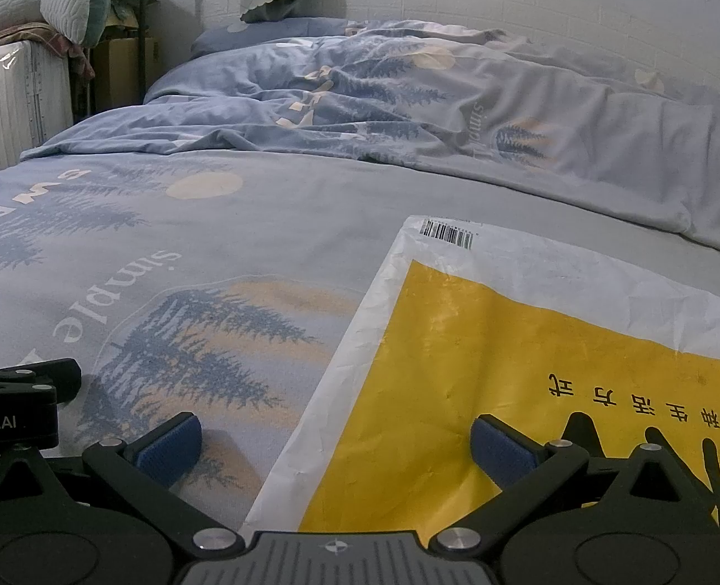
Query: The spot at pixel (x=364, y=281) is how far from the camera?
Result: Looks like 243 mm.
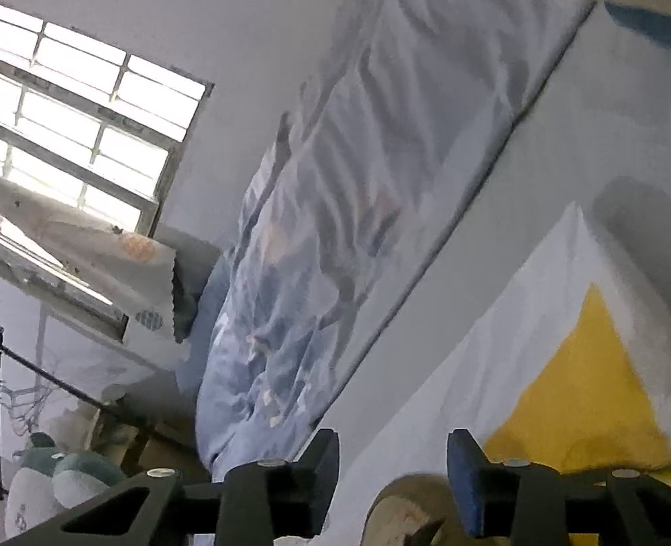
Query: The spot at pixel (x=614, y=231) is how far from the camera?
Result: Looks like 256 mm.
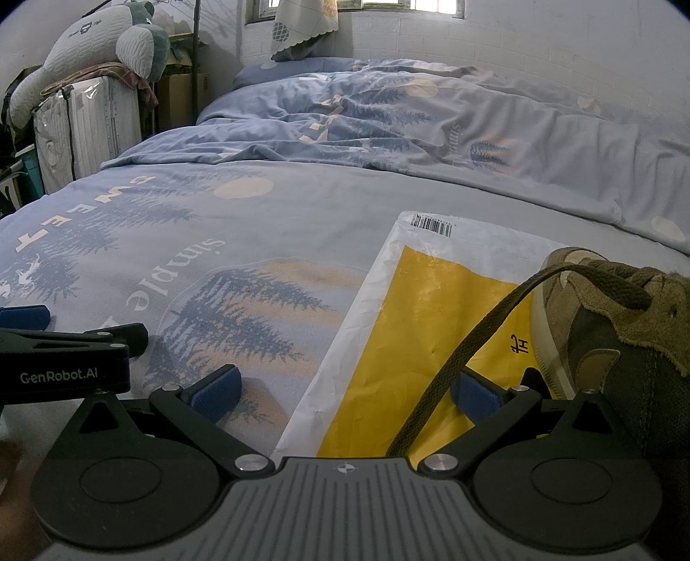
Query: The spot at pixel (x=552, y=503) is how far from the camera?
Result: Looks like 39 mm.
